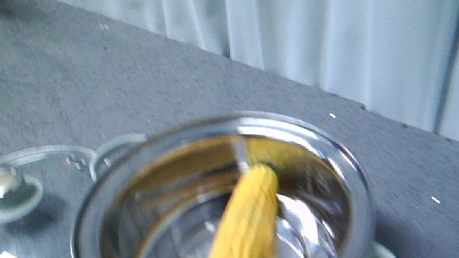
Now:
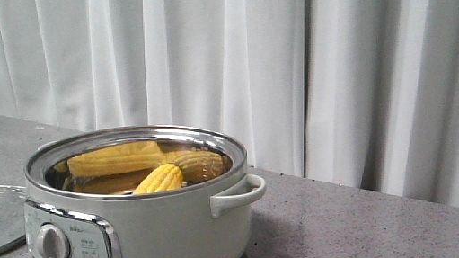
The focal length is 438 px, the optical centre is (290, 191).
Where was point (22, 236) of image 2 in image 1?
hidden
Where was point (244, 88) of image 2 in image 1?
[361, 2]
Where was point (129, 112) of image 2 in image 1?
[205, 15]
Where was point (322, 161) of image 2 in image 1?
out of view
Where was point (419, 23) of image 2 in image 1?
out of view
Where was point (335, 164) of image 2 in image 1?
out of view
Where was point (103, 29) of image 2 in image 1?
out of view
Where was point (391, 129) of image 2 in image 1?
out of view
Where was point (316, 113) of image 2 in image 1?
out of view
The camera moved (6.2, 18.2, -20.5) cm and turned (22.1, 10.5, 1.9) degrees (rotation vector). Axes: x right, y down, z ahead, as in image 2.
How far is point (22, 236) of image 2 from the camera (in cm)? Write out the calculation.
Match in image 1: hidden, so can't triangulate
Estimated depth ≈ 59.3 cm
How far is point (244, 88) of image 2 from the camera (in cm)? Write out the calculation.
Match in image 1: (361, 2)
Lens distortion: small
Without the rotation = (361, 2) rotated by (-22.1, -10.5, -1.9) degrees = (274, 182)
Parallax in y = 182 - 88 = 94 px
Pixels from centre = 182 - 191 = -9 px
Depth = (focal length × move down - pixels from centre × move ahead) / parallax = (438 × 18.2 - (-9) × (-20.5)) / 94 = (7971.6 - 184.5) / 94 = 7787.1 / 94 = 82.8 cm
